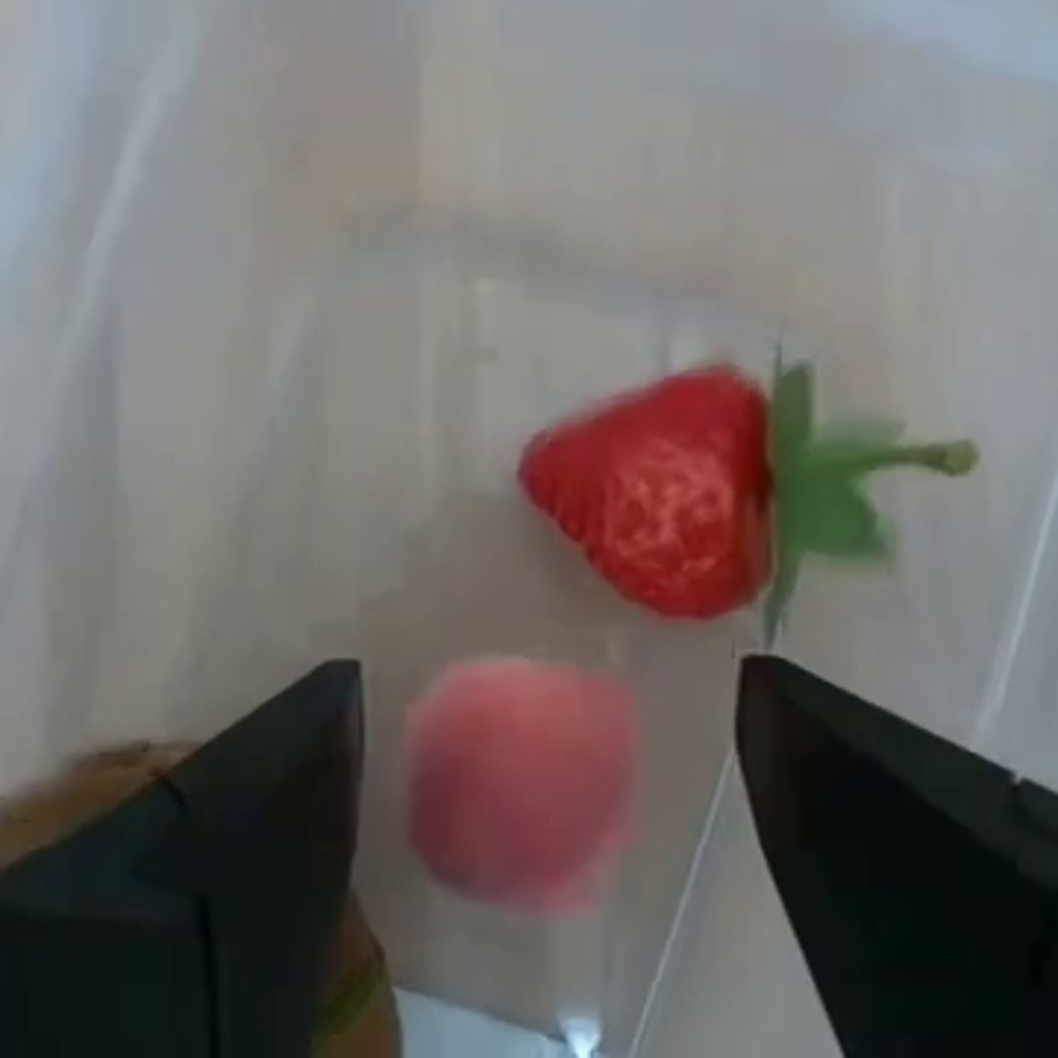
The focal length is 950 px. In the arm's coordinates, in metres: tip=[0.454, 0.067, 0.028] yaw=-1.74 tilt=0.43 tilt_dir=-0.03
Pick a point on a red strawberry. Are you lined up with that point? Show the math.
Red strawberry: at (665, 489)
Spot straight below the gripper: (542, 673)
Offset right in the picture ≈ 0.014 m
Offset up in the picture ≈ 0.025 m
Picture right, in the arm's axes = (cos(yaw), sin(yaw)) = (cos(-1.74), sin(-1.74)) = (-0.168, -0.986)
Picture up, in the arm's axes = (-sin(yaw), cos(yaw)) = (0.986, -0.168)
Move = offset right * picture right + offset up * picture up = 0.014 * (-0.168, -0.986) + 0.025 * (0.986, -0.168) = (0.022, -0.018) m
New position = tip + move = (0.454, 0.067) + (0.022, -0.018) = (0.476, 0.049) m
Distance to move = sqrt(0.022^2 + (-0.018)^2) = 0.028 m
Lined up (within 0.02 m)? 0.028 >= 0.02, so no
